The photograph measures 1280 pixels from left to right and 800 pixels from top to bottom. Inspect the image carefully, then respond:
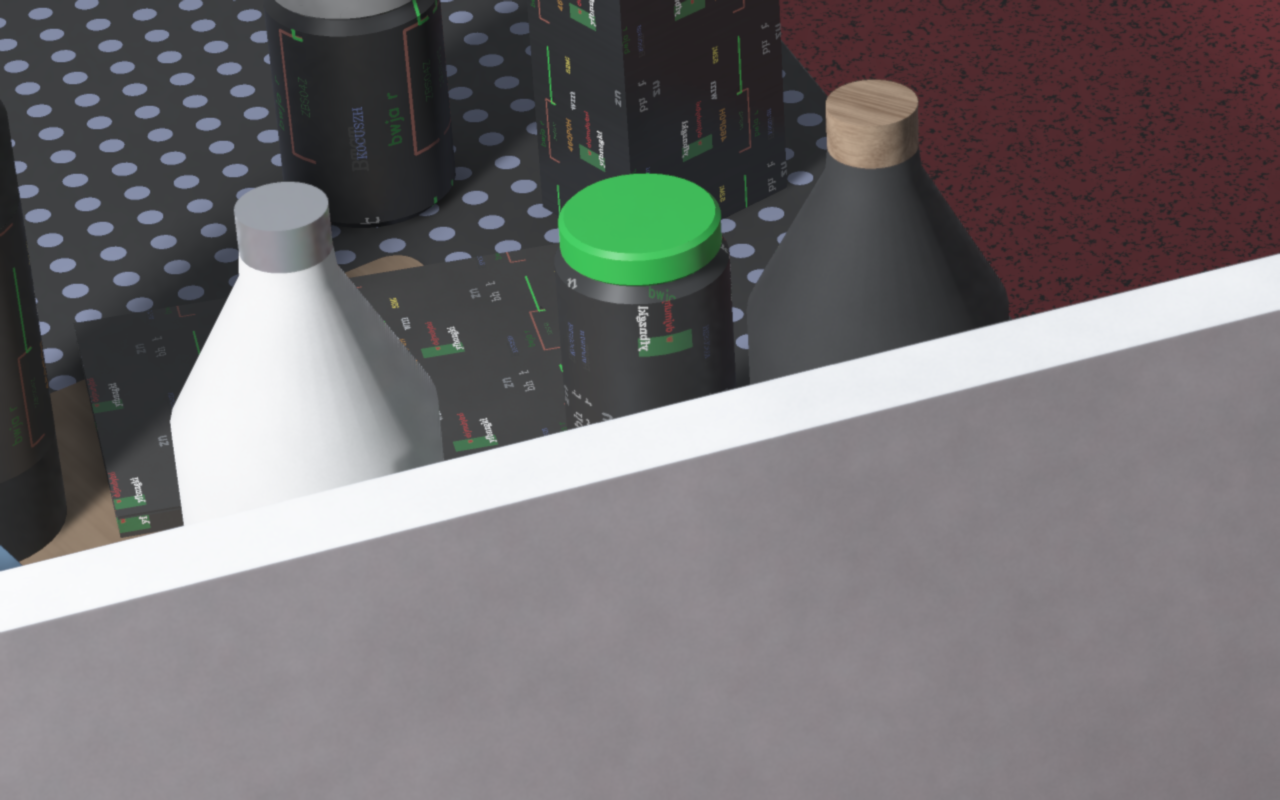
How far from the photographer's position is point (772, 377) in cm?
150.0

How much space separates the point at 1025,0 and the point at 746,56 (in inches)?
67.58

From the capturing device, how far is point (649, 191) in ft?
5.79

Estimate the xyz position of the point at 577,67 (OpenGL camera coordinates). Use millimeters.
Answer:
(-27, 145, -1959)

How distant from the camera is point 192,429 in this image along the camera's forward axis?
1.46 m

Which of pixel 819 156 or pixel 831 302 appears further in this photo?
pixel 819 156

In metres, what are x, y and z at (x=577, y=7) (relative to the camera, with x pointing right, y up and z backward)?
(-0.027, 0.169, -1.940)

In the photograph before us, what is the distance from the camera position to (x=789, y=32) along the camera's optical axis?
3.64 meters

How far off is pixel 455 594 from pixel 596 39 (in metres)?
1.03

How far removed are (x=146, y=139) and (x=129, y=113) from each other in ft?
0.09

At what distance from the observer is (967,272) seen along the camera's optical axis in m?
1.49

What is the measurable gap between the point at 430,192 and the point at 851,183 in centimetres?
57.4

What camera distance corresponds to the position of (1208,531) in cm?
99.5

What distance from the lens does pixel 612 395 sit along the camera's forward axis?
1760 millimetres

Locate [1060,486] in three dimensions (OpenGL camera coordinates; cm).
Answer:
(9.1, -1.9, -97.3)

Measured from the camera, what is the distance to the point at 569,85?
6.462ft

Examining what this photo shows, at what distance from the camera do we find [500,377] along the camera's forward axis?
1893 mm

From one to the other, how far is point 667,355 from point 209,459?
0.33m

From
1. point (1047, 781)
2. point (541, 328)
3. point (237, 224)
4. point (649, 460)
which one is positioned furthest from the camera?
point (541, 328)

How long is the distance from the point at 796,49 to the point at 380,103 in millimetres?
1661

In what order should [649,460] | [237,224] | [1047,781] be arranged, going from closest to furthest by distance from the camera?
[649,460], [1047,781], [237,224]

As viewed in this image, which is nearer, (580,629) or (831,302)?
(580,629)
